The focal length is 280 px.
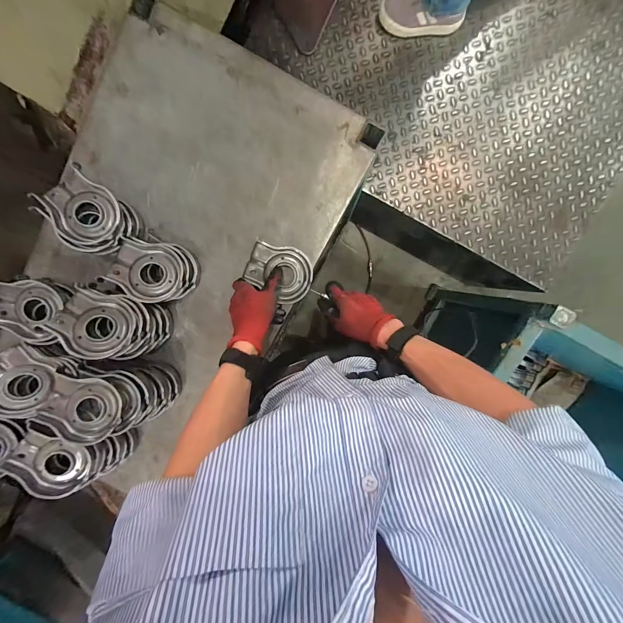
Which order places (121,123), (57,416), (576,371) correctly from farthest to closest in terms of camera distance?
(576,371), (121,123), (57,416)

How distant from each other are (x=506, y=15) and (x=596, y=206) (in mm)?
648

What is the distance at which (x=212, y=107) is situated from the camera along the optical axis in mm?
491

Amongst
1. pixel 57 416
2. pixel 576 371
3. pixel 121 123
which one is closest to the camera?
pixel 57 416

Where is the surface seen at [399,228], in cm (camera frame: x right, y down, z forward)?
(39.6, -36.9, 125.6)

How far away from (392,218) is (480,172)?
1.241 feet

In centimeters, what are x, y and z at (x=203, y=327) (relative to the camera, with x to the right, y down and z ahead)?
(-21.5, 3.2, 55.8)

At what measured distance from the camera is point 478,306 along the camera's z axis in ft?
3.575

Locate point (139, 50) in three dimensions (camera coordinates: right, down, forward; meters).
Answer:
(-0.301, -0.456, 0.491)

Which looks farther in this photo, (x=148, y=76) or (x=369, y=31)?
(x=369, y=31)

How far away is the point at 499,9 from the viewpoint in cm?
84.8

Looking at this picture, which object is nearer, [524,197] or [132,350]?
[132,350]

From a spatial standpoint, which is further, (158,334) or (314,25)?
(314,25)

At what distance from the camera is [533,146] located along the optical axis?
0.895 meters

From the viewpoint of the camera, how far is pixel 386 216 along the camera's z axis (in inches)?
48.44

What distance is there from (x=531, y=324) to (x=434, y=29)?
2.986 feet

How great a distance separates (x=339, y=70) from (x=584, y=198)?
34.85 inches

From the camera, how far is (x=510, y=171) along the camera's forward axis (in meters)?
0.907

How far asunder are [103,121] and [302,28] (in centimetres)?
70.5

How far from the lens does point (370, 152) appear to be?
1.637 ft

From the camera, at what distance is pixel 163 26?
492 millimetres

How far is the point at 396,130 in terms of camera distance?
89.5cm

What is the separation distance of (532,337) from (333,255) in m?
0.814
